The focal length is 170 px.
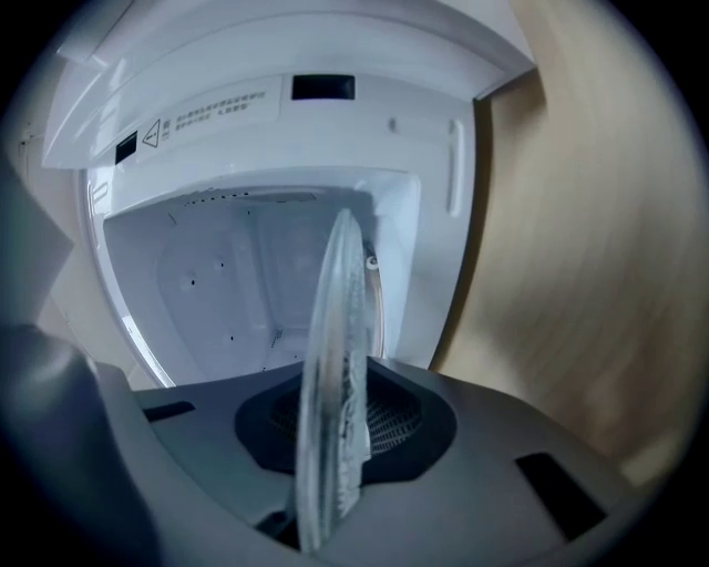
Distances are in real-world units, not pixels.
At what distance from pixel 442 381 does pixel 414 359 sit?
0.123 feet

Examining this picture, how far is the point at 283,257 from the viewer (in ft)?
0.970

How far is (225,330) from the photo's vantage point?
0.693ft

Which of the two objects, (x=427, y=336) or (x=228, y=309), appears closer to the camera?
(x=427, y=336)

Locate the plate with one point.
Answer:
(339, 331)

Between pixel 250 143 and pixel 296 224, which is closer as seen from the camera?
pixel 250 143

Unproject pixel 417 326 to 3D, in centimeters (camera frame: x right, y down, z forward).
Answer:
(3.6, 2.6, 9.1)

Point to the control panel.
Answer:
[274,110]

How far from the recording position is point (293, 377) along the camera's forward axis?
0.233 ft

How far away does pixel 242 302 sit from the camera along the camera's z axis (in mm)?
256

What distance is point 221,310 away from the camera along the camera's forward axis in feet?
0.673

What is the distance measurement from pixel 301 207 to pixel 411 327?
0.809 ft

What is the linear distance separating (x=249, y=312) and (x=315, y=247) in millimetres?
172

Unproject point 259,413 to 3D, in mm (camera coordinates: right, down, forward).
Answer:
(-36, 51, 49)

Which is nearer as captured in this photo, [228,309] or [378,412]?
[378,412]

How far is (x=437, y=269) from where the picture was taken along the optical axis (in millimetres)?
76

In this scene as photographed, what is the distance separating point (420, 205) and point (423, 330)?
0.069m

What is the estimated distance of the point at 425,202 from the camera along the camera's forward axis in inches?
2.46

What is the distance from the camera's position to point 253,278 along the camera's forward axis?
0.281m
